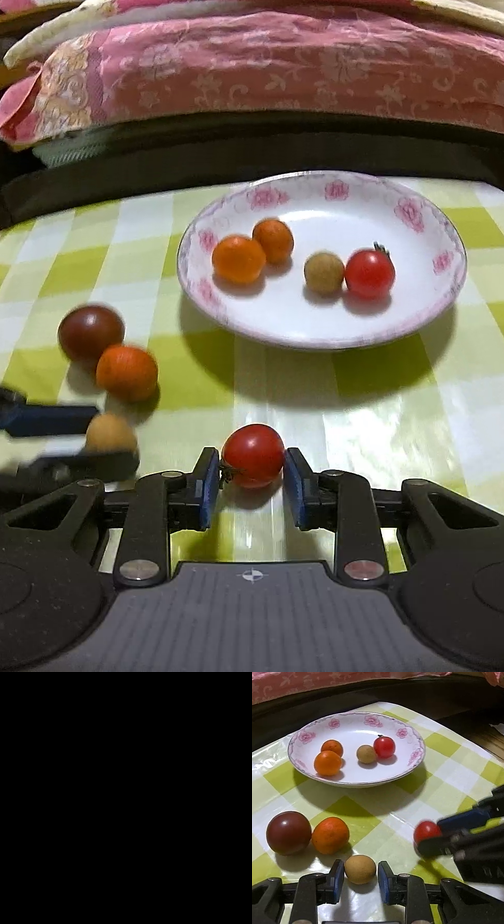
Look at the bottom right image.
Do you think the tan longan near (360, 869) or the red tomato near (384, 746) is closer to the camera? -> The tan longan.
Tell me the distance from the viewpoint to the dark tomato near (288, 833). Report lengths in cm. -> Approximately 16.2 centimetres.
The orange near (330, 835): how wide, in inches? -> Approximately 1.4 inches.
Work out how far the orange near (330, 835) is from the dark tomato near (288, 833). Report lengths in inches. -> Approximately 1.4 inches.
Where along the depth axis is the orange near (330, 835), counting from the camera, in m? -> Approximately 0.168 metres.
